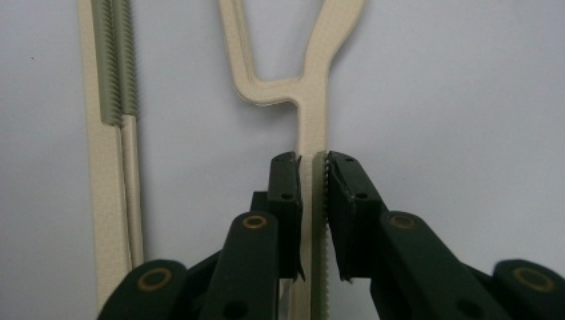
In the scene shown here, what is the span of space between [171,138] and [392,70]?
0.102 meters

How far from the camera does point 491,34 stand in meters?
0.136

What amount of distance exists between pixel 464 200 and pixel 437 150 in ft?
0.079

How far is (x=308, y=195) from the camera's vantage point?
9.4 centimetres

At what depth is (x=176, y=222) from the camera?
0.377 feet

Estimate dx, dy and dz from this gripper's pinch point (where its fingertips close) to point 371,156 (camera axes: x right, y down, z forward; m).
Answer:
(0.028, -0.009, 0.010)

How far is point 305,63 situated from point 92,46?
8.9cm

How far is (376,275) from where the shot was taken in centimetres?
7.2

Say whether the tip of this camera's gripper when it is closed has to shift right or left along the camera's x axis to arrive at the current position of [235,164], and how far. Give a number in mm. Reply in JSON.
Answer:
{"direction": "left", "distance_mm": 29}

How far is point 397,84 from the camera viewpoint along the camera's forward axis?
0.424 feet

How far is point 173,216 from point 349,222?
2.92 inches

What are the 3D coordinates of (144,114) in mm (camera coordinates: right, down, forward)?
(-58, -19, 122)

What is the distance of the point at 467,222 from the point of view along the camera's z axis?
0.121 metres

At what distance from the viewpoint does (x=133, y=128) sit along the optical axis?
4.69 inches

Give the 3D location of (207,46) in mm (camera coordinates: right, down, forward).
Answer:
(-34, -50, 128)

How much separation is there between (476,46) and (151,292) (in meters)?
0.161

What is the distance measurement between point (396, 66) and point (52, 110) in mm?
150

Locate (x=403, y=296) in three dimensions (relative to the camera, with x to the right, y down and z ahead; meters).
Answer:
(0.024, 0.028, 0.058)

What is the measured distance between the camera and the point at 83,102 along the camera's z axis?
121 millimetres

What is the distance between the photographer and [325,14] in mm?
111

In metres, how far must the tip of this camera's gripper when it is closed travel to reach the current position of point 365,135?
0.034

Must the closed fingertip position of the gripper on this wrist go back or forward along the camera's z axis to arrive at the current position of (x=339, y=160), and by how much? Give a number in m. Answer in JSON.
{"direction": "back", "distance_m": 0.023}
